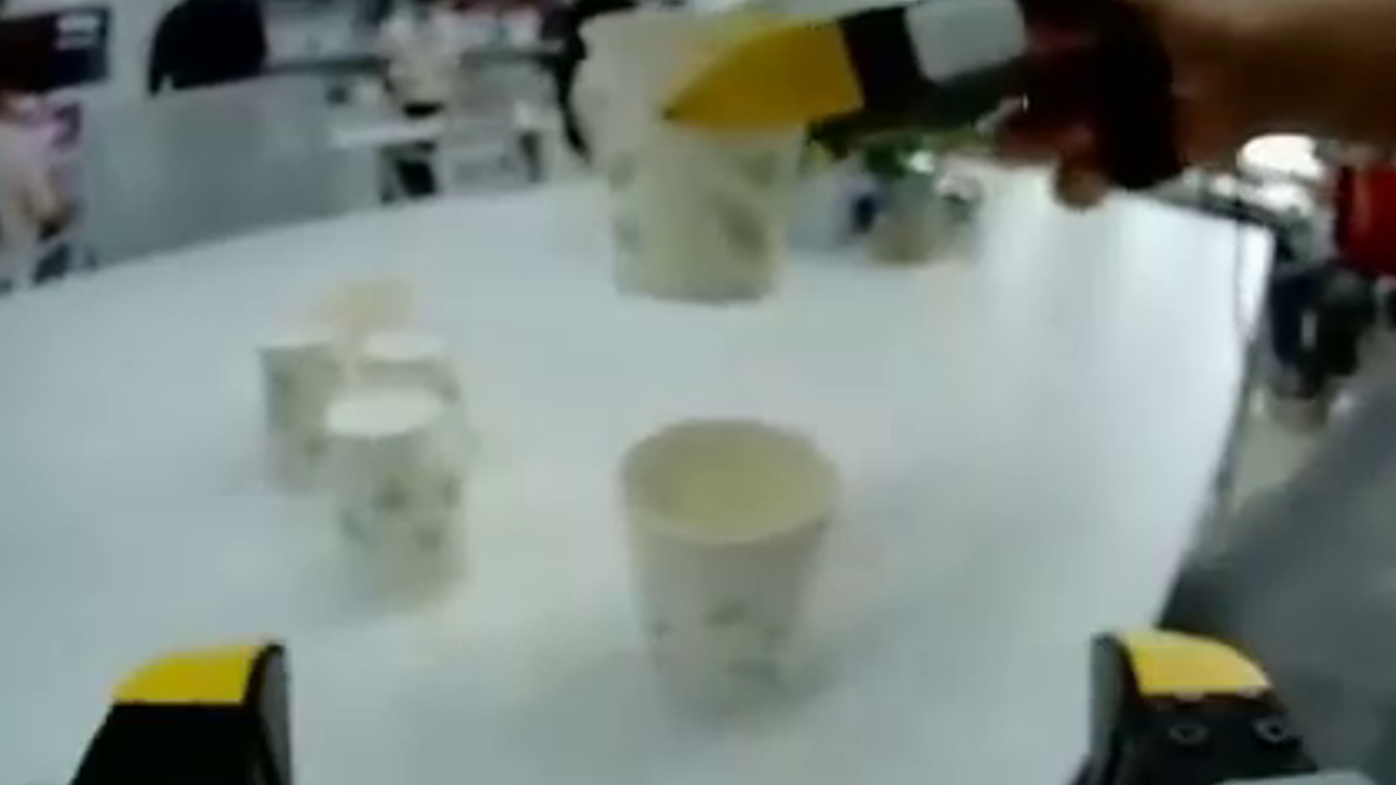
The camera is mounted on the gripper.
What is the real-world size of the single cup located at (x=726, y=560) at its longest? In metres, please. Leave out the unit.

0.089

Estimate the single cup located at (x=726, y=560)'s real width, not how big it looks in the image. In metres, please. Leave out the unit.

0.058

What depth would a depth sensor at the camera report for the lifted cup located at (x=699, y=181)? In metres, please. Leave out the unit.

0.191

what depth is the single cup located at (x=726, y=560) at
In metres, please. Leave out the unit.

0.198

